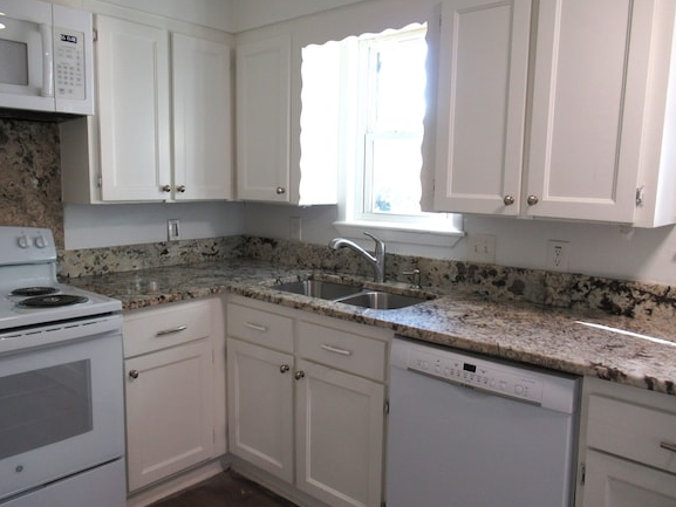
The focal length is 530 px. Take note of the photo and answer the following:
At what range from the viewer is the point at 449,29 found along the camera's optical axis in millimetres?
1944

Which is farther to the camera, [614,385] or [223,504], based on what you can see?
[223,504]

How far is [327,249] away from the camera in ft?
9.19

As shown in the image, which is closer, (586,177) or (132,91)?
(586,177)

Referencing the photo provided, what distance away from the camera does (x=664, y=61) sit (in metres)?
1.57

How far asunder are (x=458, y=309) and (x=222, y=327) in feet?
3.59

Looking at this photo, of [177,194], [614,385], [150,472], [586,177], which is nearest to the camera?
[614,385]

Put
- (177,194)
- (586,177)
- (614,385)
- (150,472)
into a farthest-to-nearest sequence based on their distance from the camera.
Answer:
(177,194), (150,472), (586,177), (614,385)

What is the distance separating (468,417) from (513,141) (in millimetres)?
933

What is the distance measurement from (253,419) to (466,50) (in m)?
1.77

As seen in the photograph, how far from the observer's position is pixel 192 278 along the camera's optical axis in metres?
2.55

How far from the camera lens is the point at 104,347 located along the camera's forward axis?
195 cm

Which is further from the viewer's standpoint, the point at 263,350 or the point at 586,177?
the point at 263,350

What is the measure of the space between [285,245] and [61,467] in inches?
61.6

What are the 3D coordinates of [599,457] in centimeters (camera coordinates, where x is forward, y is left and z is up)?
(143, -69, -54)

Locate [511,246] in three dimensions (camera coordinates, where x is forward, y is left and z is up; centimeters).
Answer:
(219, -71, 3)

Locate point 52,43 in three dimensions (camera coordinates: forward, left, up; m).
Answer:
(1.99, 1.09, 0.80)

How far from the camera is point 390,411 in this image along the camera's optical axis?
1.84 metres

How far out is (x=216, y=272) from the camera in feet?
8.90

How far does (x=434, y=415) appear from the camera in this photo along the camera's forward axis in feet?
5.60

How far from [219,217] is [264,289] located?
3.33ft

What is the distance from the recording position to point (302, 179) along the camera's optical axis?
103 inches

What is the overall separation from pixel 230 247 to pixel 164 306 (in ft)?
3.39
